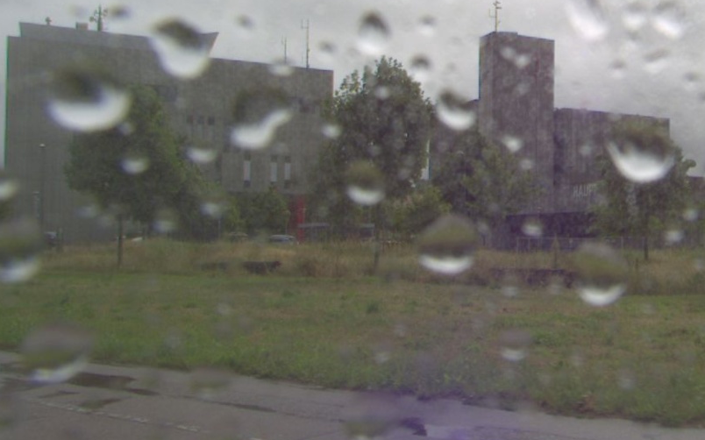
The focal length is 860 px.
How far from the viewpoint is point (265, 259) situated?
106ft

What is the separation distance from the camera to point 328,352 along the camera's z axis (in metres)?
9.80

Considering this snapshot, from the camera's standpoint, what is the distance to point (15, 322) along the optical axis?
13305 mm

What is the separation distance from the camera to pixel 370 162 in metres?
26.6

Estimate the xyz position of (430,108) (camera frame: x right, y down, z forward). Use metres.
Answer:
(2.50, -3.42, 27.46)

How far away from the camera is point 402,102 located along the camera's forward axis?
85.9 ft

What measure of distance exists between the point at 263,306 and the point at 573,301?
6.77 m

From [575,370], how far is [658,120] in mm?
30580

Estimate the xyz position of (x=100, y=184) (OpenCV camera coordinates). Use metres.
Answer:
(-9.01, -1.26, 34.03)

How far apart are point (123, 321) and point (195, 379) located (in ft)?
18.1

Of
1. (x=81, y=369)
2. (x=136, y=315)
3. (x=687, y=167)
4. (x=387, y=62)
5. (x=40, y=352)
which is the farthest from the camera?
(x=687, y=167)

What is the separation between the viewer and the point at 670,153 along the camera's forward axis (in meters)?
34.6

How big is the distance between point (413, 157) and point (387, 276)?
3.64 m

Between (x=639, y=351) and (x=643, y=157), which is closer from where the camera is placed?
(x=639, y=351)

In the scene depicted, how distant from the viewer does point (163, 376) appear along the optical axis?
30.0ft

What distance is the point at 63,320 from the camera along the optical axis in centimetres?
1320

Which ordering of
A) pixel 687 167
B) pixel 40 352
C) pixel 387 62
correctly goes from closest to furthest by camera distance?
pixel 40 352 → pixel 387 62 → pixel 687 167

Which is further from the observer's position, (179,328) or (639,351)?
(179,328)

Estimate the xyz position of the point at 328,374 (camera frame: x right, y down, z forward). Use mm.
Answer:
(-204, 1435, 8519)

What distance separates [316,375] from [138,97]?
27.0 meters

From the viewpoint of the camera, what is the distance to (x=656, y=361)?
889cm

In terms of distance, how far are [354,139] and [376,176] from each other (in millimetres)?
1263

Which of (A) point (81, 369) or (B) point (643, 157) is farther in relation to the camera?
(B) point (643, 157)
